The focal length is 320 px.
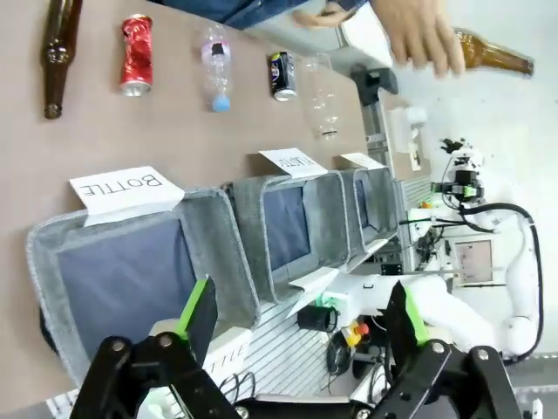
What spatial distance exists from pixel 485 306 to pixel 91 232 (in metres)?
3.655

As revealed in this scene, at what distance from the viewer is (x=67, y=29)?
301 mm

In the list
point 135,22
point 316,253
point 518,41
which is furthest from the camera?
point 518,41

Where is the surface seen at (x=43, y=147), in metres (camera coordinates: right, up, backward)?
(-0.310, 0.088, -0.327)

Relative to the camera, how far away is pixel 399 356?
0.109 metres

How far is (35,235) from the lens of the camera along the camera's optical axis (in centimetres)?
25.9

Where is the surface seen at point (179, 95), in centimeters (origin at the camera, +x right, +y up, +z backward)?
(-17.4, 20.6, -50.5)

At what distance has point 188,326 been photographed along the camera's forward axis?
0.341ft

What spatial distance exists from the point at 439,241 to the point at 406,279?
72.07 inches

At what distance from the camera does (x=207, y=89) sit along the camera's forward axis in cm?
55.6

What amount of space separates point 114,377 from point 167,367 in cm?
1.7

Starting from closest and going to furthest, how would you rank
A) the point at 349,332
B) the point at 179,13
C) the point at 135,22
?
the point at 135,22 → the point at 179,13 → the point at 349,332

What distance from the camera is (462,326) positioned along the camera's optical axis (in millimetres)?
735

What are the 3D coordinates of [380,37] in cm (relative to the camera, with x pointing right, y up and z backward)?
(54.8, 95.3, -147.2)

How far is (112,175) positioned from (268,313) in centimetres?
58.2

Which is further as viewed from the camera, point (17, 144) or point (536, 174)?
point (536, 174)

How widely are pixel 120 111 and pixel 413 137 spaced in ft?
7.334

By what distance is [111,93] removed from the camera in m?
0.407

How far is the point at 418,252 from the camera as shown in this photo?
2052 millimetres

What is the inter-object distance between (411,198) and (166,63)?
1.908 m

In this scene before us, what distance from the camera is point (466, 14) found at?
2.353 m

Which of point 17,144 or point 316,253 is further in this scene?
point 316,253

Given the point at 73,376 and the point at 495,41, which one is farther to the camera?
the point at 495,41
